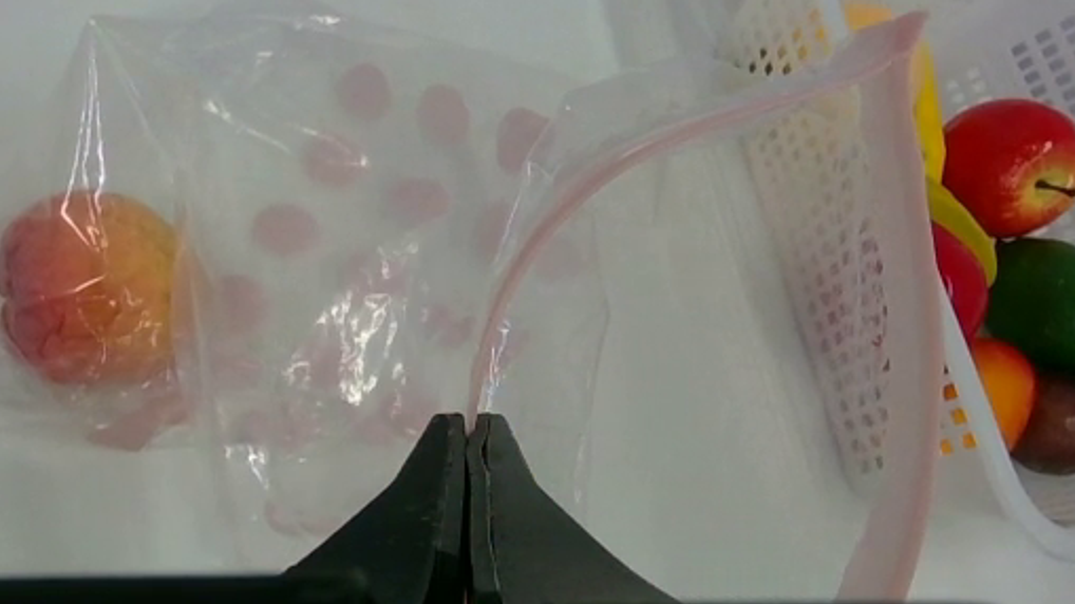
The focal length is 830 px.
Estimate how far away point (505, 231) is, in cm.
38.3
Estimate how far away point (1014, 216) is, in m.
0.471
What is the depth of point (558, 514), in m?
0.100
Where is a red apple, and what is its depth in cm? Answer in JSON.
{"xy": [1016, 159], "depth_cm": 46.0}
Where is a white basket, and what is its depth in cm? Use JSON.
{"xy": [1023, 24], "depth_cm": 52.1}
